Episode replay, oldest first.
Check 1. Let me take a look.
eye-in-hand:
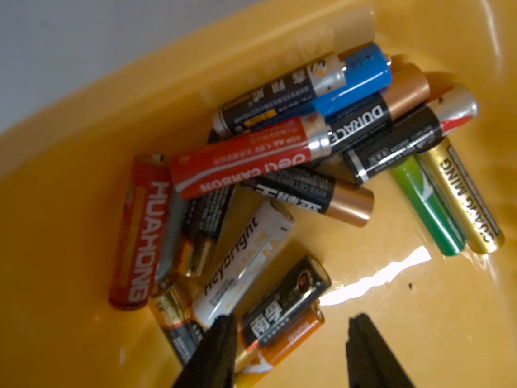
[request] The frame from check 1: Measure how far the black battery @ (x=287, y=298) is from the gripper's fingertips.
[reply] 0.6 inches.
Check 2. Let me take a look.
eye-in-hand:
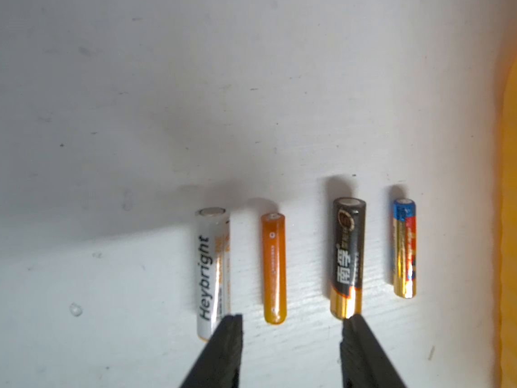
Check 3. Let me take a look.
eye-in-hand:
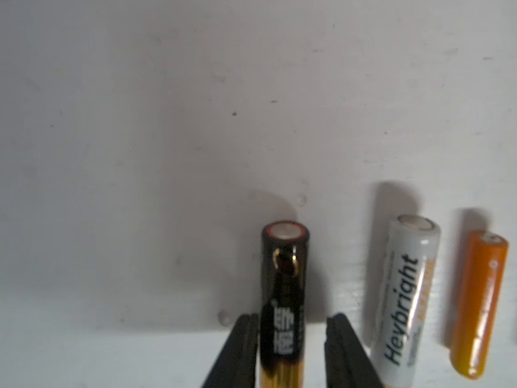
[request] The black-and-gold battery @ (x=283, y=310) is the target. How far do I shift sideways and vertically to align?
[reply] 0.1 inches left, then 0.6 inches up.
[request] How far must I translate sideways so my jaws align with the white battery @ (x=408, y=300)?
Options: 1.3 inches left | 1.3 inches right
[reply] 1.3 inches right
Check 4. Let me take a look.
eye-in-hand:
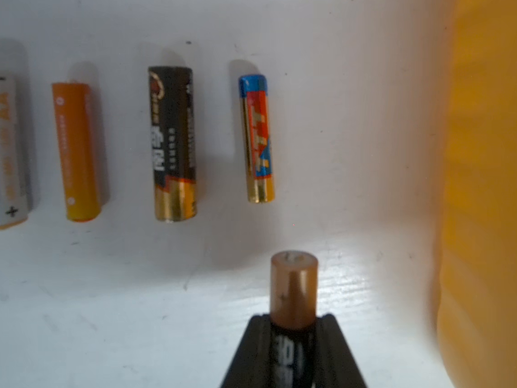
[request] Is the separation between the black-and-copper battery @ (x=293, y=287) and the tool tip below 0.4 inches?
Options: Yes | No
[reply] No
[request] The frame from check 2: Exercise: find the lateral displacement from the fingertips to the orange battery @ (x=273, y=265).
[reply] 0.3 inches left.
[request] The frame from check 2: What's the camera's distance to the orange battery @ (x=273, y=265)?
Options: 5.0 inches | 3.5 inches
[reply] 5.0 inches
